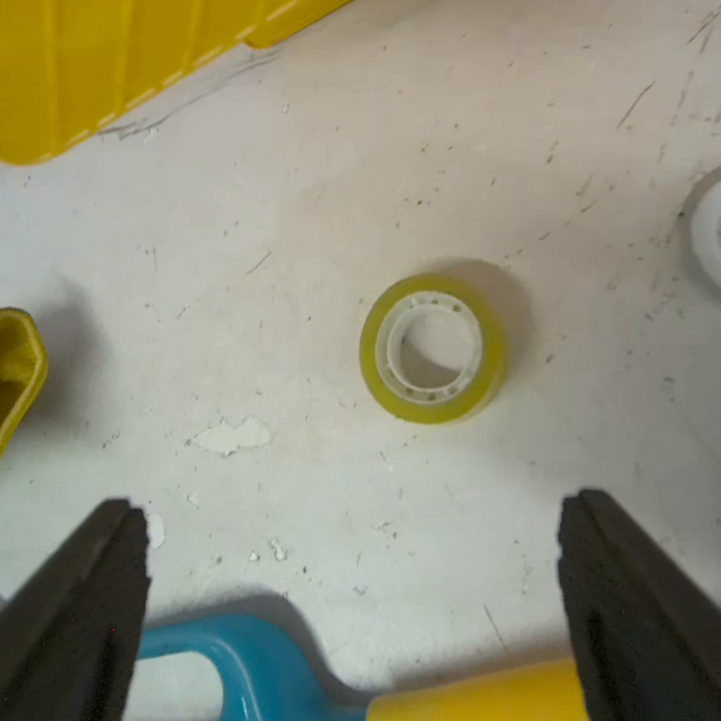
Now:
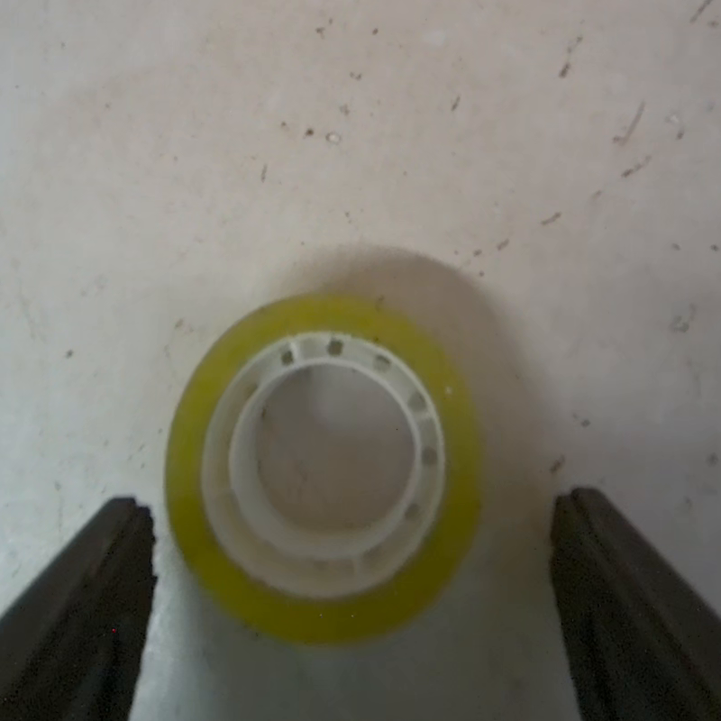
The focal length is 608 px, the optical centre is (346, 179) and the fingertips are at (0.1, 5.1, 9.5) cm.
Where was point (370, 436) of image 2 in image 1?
[454, 344]
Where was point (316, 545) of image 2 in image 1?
[428, 388]
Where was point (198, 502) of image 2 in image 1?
[374, 368]
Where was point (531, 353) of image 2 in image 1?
[535, 304]
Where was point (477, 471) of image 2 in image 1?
[502, 354]
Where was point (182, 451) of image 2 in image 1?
[365, 347]
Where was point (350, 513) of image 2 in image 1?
[443, 377]
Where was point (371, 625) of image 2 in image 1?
[451, 413]
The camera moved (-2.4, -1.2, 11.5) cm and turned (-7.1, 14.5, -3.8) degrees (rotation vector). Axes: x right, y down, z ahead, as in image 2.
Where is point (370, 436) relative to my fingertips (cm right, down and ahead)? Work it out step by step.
Match in image 1: (454, 344)
Lens distortion: small
Without the rotation = (454, 344) rotated by (7.1, -14.5, 3.8) degrees = (290, 265)
Shift in y = 265 - 436 = -171 px
Pixels from centre = 265 - 179 = 86 px
Depth = (focal length × move down - pixels from centre × move ahead) / shift = (608 × (-1.2) - 86 × 11.5) / (-171) = (-729.6 - 989) / (-171) = -1718.6 / (-171) = 10.1 cm
Right of the camera ≈ 0.4 cm
Down from the camera ≈ 4.0 cm
Offset = (right, down, depth) - fingertips = (0.4, 4.0, 10.1) - (0.1, 5.1, 9.5) = (0.3, -1.1, 0.6) cm
Would closing now pinch that exact spot? maybe
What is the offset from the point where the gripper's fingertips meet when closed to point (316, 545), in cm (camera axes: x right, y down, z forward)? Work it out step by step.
Match in image 1: (428, 388)
Lens distortion: small
Without the rotation = (428, 388) rotated by (7.1, -14.5, 3.8) degrees = (262, 306)
Shift in y = 306 - 545 = -239 px
Pixels from centre = 306 - 179 = 127 px
Depth = (focal length × move down - pixels from centre × move ahead) / shift = (608 × (-1.2) - 127 × 11.5) / (-239) = (-729.6 - 1460.5) / (-239) = -2190.1 / (-239) = 9.2 cm
Right of the camera ≈ -0.4 cm
Down from the camera ≈ 5.2 cm
Offset = (right, down, depth) - fingertips = (-0.4, 5.2, 9.2) - (0.1, 5.1, 9.5) = (-0.5, 0.1, -0.3) cm
Would closing now pinch that exact spot? yes
